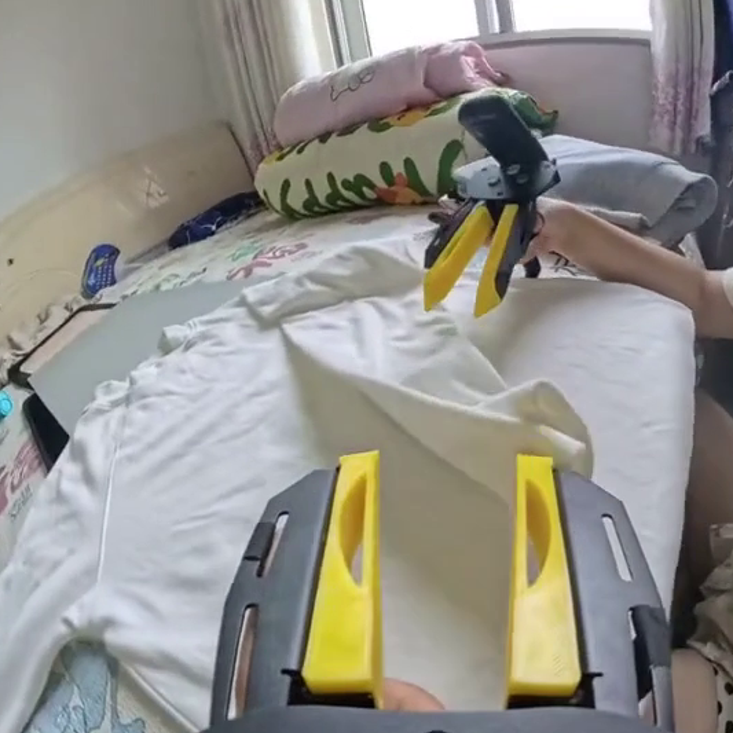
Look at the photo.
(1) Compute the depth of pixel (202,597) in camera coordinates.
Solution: 307 mm from the camera.
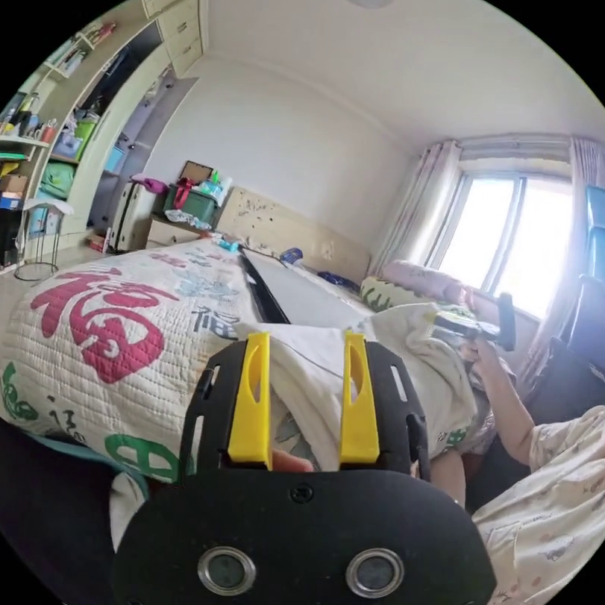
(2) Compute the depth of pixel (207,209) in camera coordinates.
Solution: 2593 mm from the camera.
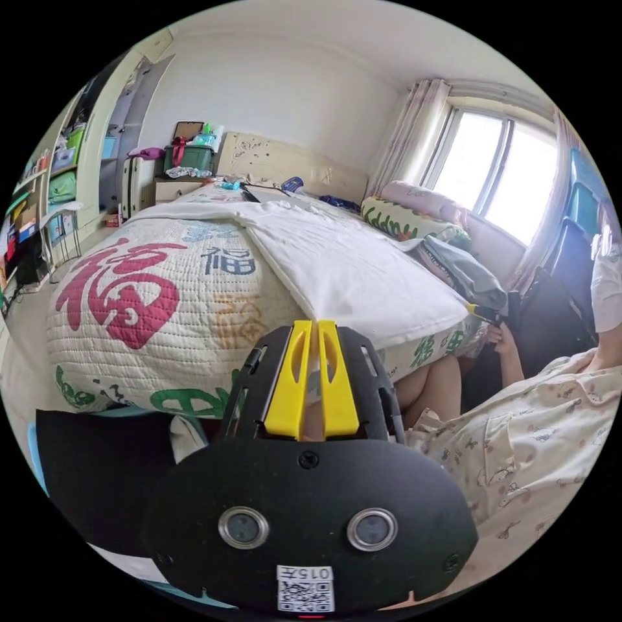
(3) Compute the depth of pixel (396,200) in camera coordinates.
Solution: 1767 mm from the camera.
